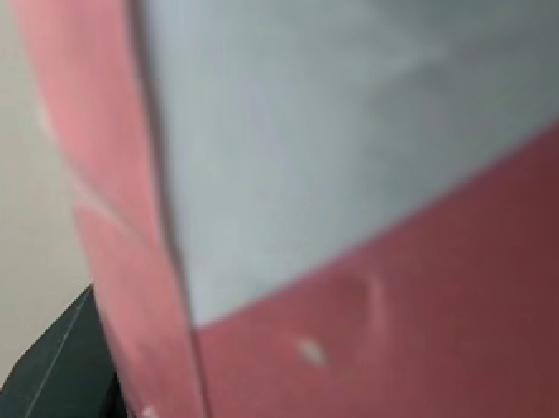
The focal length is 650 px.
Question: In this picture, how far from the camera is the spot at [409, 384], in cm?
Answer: 6.1 centimeters.

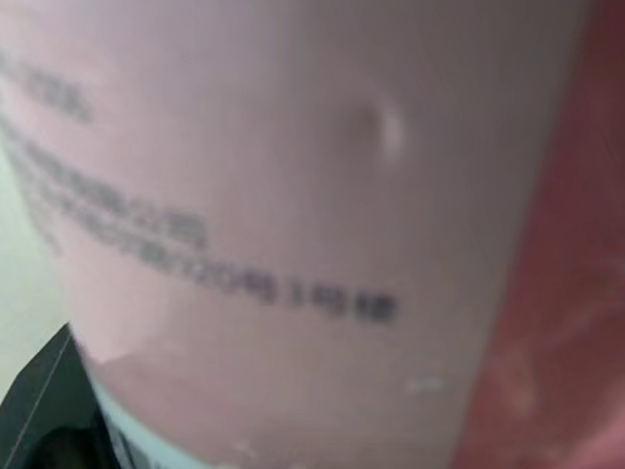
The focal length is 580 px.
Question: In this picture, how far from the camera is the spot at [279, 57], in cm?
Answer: 4.3 centimeters.

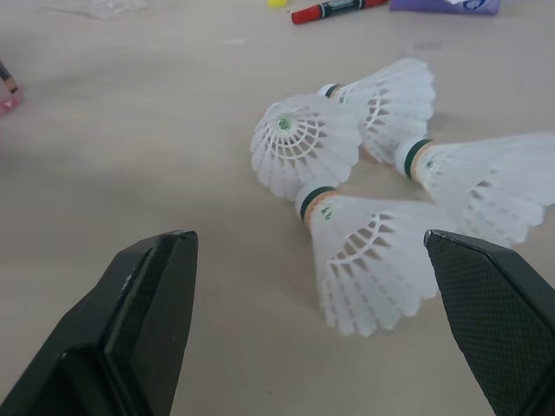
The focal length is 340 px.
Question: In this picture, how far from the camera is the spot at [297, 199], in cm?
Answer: 19.2 centimeters.

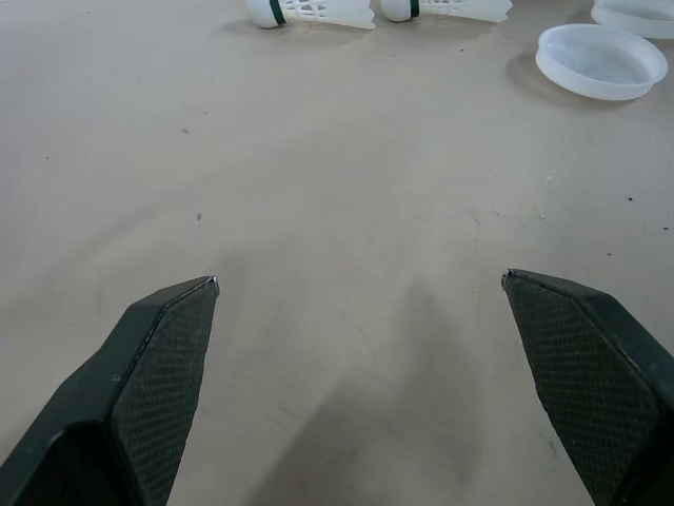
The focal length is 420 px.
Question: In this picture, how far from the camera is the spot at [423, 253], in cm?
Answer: 14.9 centimeters.

